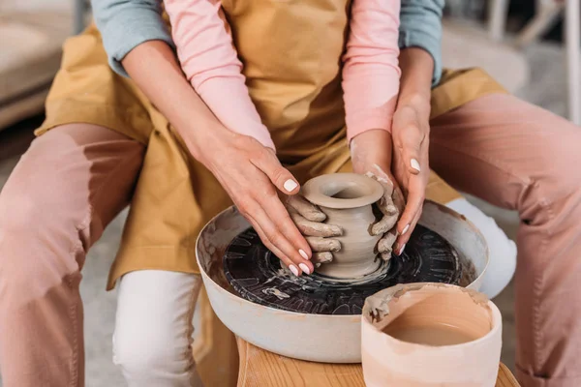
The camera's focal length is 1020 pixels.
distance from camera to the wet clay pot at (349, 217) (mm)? 1159 mm
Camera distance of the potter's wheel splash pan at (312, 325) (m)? 1.074 m
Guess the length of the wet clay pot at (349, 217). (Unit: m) 0.121 m
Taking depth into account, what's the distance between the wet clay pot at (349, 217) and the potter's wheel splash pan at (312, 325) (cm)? 14.8 cm
